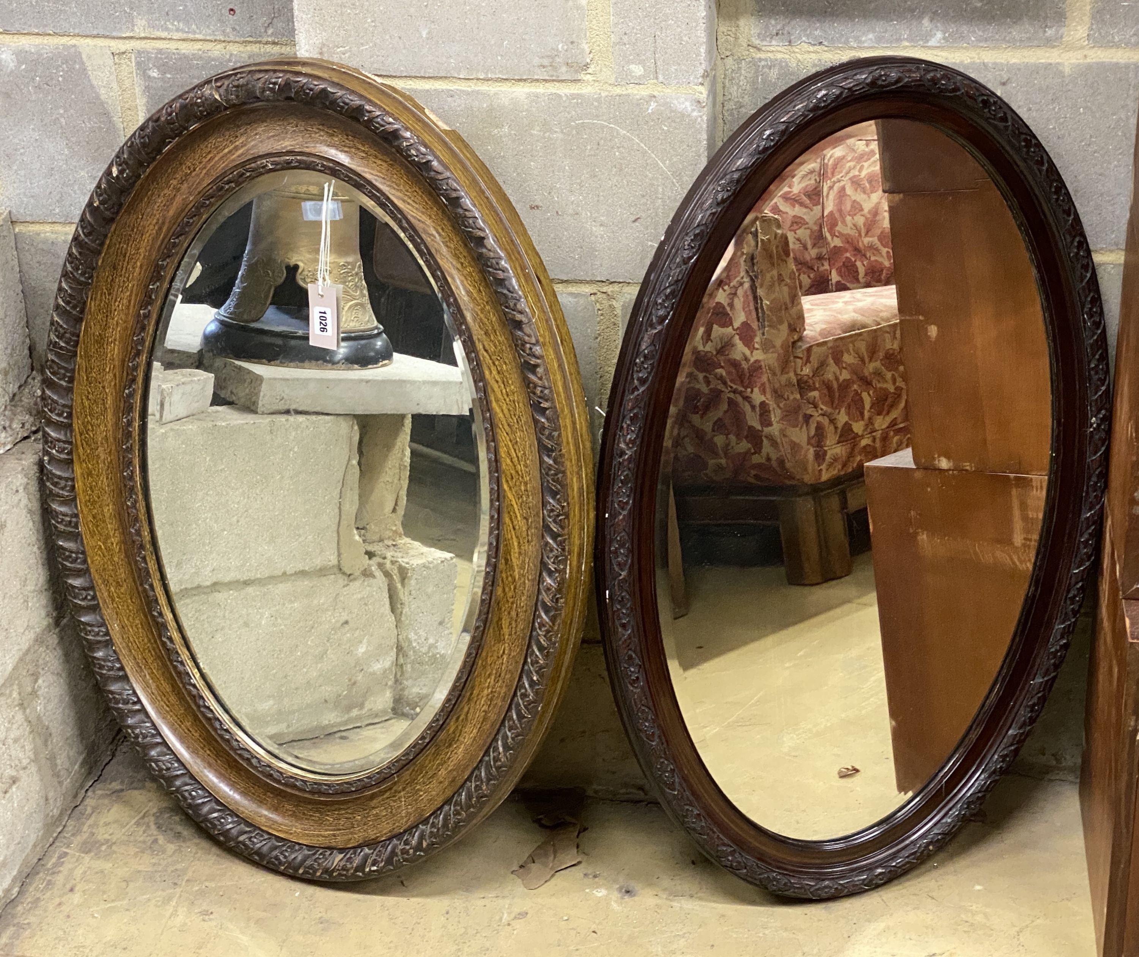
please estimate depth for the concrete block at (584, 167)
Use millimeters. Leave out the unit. 1797
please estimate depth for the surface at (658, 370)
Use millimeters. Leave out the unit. 1682
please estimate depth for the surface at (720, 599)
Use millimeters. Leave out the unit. 1733
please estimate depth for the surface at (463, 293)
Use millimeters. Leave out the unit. 1666
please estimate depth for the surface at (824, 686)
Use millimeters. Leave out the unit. 1778
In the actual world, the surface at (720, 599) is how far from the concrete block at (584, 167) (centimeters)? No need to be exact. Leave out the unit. 48
